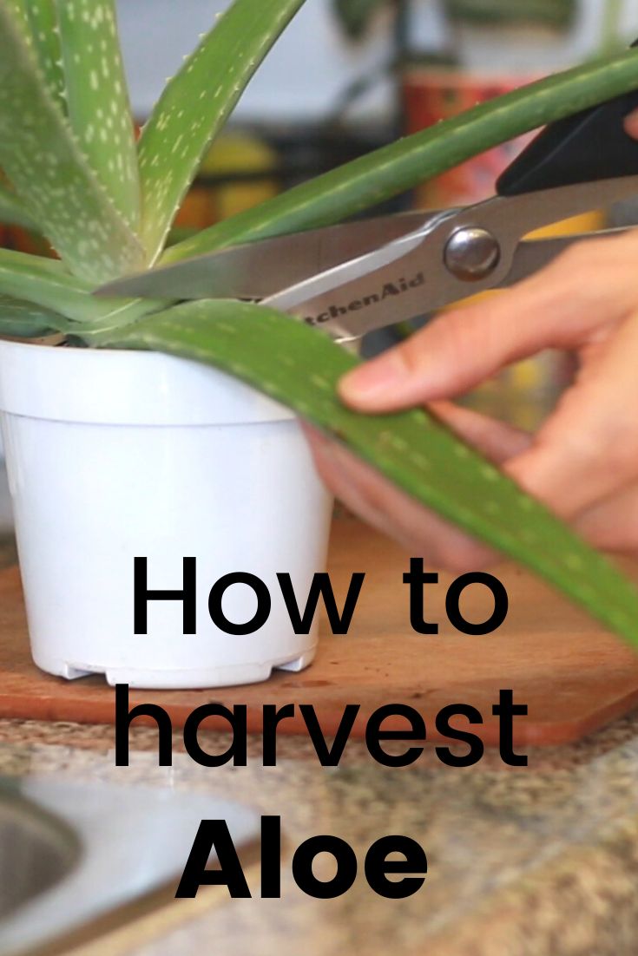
Operator: I'd like the distance from the camera to the scissor pivot screw. Answer in centimetres. No need to be exact. Say it as you would aloud.
Robot: Fifty-two centimetres.
Operator: In this image, is the stainless steel scissor blade at pixel (266,263) over 20 centimetres away from the camera? Return a boolean.
Robot: True
Operator: What depth does the camera see the pot base at (centimetres)? No need to be exact. Say it as you would aloud.
Robot: Fifty-three centimetres.
Operator: How far off is the surface at (472,555) from whoever took this picture (centimetres)? No need to be exact. Say it as you would aloud.
Robot: Forty-five centimetres.
Operator: Work out how far the surface at (398,585) is from the scissor pivot screw at pixel (471,254). Answer in centimetres. No need to be exact. Say it as you would aloud.
Robot: Fourteen centimetres.
